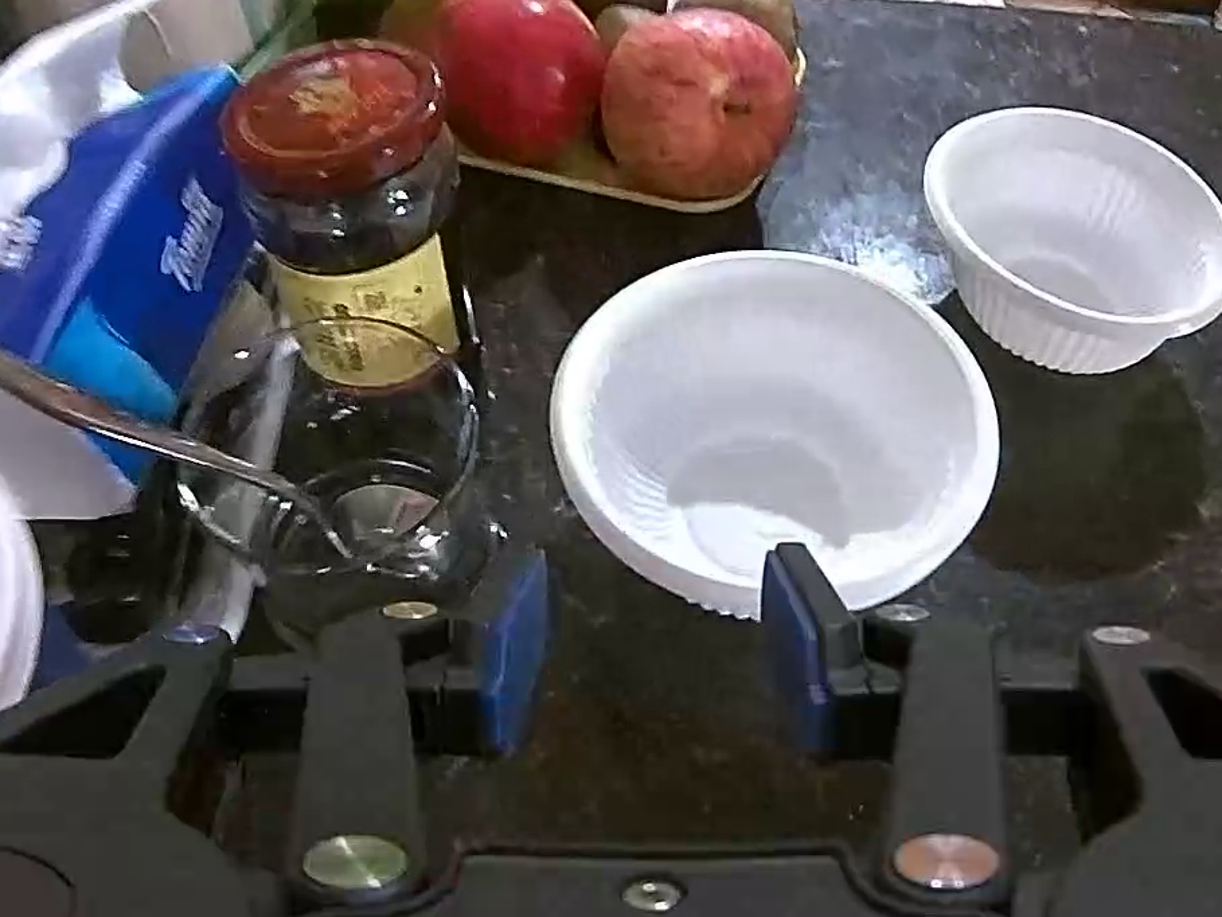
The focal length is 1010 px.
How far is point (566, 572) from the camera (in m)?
0.32
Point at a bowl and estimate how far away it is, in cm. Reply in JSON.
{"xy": [738, 406], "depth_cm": 33.9}
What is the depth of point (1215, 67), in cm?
54.3
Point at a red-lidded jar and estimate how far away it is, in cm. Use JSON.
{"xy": [343, 151], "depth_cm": 25.7}
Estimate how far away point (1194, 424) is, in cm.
35.9
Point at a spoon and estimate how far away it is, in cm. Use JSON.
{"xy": [36, 387], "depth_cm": 20.5}
